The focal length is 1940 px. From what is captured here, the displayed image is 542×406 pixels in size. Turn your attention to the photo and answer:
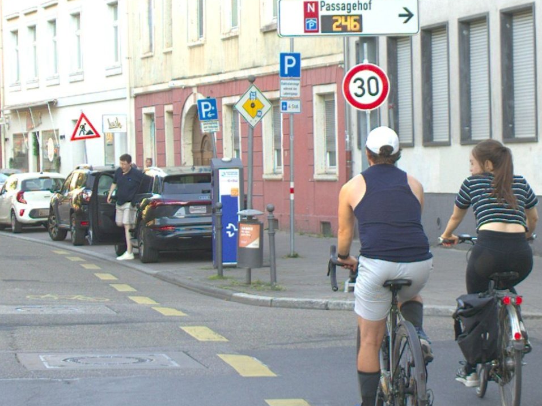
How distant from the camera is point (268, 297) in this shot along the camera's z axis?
23727 mm

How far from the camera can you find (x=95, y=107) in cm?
6014

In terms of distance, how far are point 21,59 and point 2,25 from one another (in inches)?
124

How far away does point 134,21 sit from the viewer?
56775mm

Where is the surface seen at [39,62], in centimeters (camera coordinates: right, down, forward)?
(-793, -479, 6631)

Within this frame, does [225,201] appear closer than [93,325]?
No

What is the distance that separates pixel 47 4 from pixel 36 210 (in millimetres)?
19022

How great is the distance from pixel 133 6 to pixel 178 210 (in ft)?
83.4

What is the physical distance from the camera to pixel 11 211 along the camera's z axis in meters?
50.5

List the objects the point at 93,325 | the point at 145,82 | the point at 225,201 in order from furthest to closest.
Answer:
1. the point at 145,82
2. the point at 225,201
3. the point at 93,325

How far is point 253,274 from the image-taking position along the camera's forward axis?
1101 inches

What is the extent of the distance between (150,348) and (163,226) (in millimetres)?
16768

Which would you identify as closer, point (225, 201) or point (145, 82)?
point (225, 201)

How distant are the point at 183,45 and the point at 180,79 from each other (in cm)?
95

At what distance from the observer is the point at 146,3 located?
2155 inches

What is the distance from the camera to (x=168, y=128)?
176ft

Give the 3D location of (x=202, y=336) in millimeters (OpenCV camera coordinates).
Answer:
(-619, 1192, 17461)

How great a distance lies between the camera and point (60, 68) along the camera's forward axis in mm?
63657

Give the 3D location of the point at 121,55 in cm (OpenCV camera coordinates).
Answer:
(-442, -433, 5730)

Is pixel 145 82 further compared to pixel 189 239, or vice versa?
pixel 145 82

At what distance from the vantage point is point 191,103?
49833mm

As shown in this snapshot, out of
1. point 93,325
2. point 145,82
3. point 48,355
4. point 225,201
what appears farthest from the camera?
point 145,82

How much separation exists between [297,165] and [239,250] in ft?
42.6
